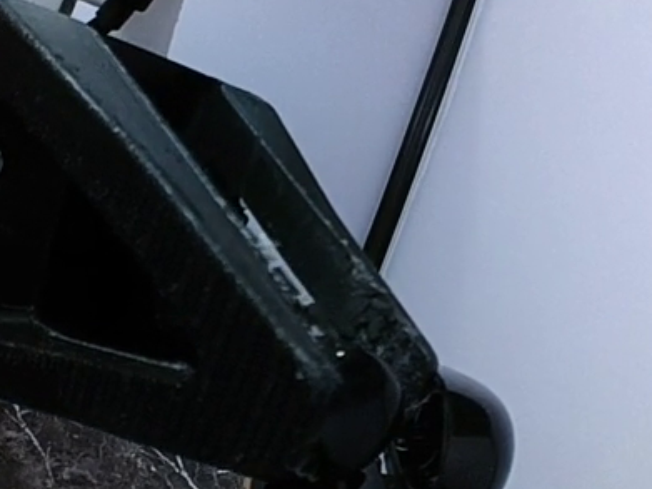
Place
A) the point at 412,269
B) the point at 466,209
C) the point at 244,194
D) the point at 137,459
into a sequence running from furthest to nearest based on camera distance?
1. the point at 412,269
2. the point at 466,209
3. the point at 137,459
4. the point at 244,194

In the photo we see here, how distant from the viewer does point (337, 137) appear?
89.1 centimetres

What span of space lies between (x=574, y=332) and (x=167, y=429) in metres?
0.717

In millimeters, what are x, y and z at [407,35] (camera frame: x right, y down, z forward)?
(138, -349, 910)

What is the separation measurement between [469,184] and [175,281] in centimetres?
85.3

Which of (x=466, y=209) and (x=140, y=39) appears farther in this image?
(x=466, y=209)

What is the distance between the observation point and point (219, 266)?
6.1 cm

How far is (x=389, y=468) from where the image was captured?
7.3 centimetres

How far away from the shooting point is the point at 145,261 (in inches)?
2.54

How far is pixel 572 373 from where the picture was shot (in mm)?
677

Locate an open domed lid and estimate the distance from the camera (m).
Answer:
[466,449], 0.068 m

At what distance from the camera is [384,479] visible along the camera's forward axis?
0.073 meters

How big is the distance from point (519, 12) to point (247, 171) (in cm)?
90.8

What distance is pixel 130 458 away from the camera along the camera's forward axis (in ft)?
2.103

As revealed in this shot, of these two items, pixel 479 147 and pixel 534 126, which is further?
pixel 479 147

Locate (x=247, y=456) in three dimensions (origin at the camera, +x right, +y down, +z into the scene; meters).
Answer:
(-0.009, 0.024, 0.060)

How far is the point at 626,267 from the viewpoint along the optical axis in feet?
2.138

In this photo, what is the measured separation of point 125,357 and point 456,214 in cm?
85.3
